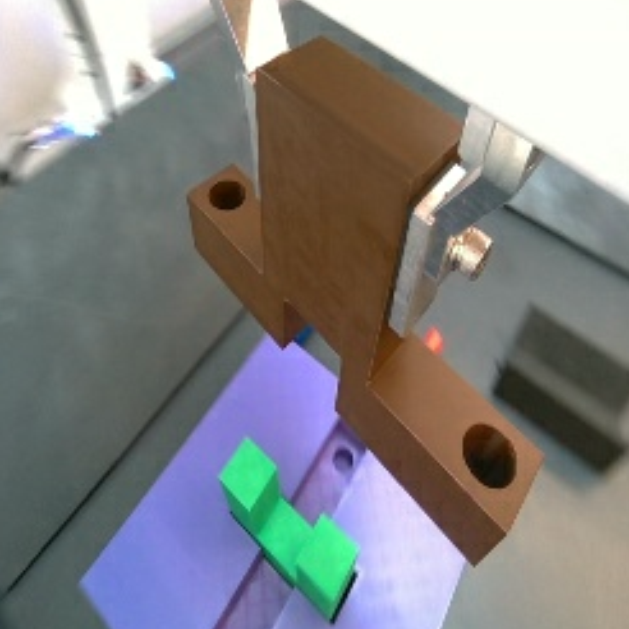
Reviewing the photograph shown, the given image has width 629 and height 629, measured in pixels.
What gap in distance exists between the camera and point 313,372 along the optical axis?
0.39 metres

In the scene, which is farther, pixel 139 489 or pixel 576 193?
pixel 576 193

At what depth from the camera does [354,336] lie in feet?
0.50

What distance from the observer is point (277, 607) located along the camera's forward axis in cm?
31.0

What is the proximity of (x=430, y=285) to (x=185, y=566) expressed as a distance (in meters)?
0.27

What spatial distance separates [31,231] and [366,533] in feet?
1.14

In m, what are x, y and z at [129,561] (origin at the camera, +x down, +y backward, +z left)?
(0.143, -0.305, 0.144)

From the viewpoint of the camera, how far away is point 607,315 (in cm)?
48.8

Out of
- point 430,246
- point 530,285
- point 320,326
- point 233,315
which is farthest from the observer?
point 530,285

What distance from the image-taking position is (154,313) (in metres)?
0.42

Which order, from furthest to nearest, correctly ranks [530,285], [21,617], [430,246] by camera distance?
[530,285], [21,617], [430,246]

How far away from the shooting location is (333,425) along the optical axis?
1.188 feet

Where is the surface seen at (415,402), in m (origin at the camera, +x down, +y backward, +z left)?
(0.026, -0.159, -0.040)

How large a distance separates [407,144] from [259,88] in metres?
0.05

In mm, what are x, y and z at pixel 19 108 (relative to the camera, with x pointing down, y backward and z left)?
(-239, -614, 457)

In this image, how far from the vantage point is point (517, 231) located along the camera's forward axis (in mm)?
559

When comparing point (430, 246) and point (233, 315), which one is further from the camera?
point (233, 315)

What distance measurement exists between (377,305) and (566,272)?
49.6cm

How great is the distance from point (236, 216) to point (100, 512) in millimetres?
296

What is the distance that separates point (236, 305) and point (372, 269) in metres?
0.36

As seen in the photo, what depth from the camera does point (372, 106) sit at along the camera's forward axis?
0.403 ft

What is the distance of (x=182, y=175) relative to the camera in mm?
443

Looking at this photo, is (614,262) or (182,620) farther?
(614,262)
